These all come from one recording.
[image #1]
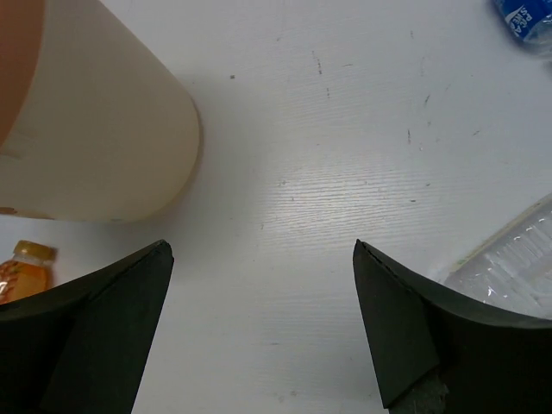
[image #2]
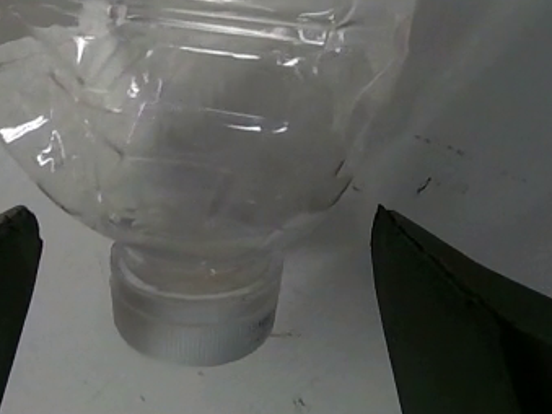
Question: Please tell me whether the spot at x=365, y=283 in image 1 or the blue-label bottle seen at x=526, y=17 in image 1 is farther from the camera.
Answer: the blue-label bottle seen at x=526, y=17 in image 1

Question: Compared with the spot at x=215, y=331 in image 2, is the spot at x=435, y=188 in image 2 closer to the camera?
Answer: no

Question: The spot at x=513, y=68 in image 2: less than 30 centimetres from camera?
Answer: yes

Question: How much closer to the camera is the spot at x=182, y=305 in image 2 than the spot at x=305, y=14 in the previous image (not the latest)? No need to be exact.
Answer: 28 centimetres

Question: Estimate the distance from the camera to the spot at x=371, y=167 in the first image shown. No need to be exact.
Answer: 36 centimetres

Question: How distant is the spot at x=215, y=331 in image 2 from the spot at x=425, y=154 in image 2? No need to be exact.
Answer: 8 centimetres

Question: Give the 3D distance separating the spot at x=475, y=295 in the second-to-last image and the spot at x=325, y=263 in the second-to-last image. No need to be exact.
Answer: 15 centimetres

